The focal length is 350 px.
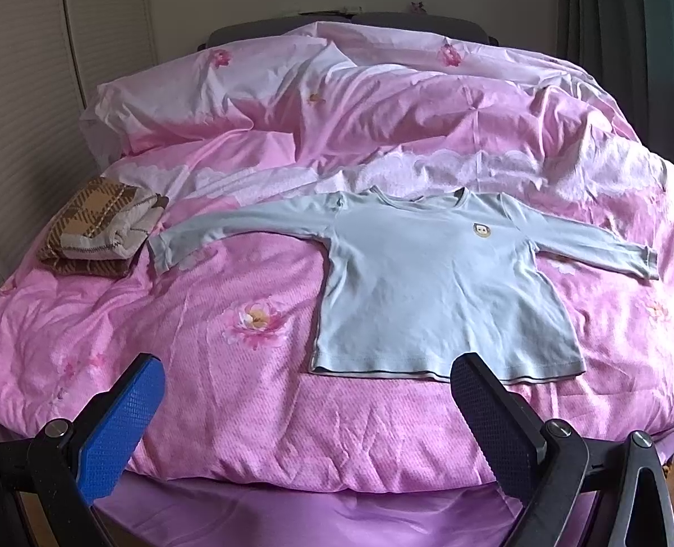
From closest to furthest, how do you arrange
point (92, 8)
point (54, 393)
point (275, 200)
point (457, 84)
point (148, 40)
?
point (54, 393), point (275, 200), point (457, 84), point (92, 8), point (148, 40)

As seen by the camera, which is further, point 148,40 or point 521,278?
point 148,40

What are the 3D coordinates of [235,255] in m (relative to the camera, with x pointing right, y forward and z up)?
(-0.140, 0.466, 0.024)

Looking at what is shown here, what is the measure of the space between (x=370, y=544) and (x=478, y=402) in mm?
270

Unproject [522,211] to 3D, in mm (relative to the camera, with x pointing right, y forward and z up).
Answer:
(328, 541, 104)

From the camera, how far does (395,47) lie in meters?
0.68

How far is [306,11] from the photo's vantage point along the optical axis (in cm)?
175.3

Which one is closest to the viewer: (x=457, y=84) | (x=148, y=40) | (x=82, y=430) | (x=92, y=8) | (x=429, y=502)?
(x=82, y=430)

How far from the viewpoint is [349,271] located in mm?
443

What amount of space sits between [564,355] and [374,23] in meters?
2.02

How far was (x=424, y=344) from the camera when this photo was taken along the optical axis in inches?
13.70

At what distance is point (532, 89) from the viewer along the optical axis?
64.7 centimetres

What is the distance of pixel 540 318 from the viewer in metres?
0.37

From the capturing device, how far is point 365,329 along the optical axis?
36.7 centimetres

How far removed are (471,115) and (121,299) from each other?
692 mm

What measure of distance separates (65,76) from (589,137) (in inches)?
76.60

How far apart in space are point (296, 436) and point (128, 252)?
0.36 m

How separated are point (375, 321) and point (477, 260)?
185 mm

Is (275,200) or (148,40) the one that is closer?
(275,200)

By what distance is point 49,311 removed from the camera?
397 millimetres

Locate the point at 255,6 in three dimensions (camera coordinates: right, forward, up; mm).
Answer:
(-488, 1704, 1728)

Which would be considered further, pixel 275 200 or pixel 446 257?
pixel 275 200

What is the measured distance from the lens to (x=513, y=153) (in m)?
0.58
